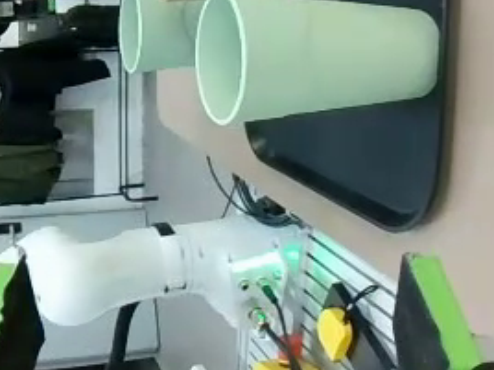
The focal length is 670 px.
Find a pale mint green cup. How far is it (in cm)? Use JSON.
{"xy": [275, 54], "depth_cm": 39.6}
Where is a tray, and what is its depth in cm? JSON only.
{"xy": [373, 159], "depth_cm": 53.9}
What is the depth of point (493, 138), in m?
0.407
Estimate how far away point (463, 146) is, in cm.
43.5
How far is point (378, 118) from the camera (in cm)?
53.4
